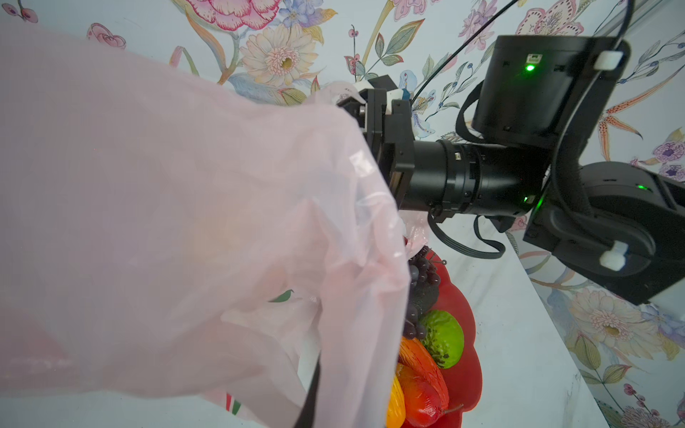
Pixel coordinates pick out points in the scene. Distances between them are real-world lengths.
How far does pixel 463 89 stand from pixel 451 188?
585 millimetres

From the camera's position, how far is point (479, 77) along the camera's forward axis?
0.599 m

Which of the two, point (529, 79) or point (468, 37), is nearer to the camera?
point (529, 79)

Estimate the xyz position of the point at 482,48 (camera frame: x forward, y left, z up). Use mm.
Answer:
(536, -321, 336)

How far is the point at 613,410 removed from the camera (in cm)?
51.9

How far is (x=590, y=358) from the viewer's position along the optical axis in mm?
550

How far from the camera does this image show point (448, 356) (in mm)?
312

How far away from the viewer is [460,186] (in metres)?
0.168

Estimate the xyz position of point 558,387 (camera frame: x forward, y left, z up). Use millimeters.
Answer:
(461, -422, -322)

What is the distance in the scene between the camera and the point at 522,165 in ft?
0.540

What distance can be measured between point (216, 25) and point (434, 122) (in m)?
0.569

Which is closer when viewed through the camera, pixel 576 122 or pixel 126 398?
pixel 576 122

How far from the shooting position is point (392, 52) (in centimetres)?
50.3

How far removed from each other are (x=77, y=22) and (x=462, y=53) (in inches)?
27.14

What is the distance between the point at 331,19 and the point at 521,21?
0.404 meters

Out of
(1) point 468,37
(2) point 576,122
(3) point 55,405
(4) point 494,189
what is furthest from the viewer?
(1) point 468,37

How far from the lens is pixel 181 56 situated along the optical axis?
415mm

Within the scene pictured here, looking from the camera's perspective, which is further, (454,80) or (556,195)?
(454,80)

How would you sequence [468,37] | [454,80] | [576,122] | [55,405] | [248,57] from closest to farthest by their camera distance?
[576,122], [55,405], [248,57], [468,37], [454,80]

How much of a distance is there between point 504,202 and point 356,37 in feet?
1.410

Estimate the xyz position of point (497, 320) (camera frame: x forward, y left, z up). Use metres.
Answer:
(0.475, -0.314, -0.207)

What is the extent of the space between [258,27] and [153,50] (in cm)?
17.6

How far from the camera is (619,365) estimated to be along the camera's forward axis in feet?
1.684
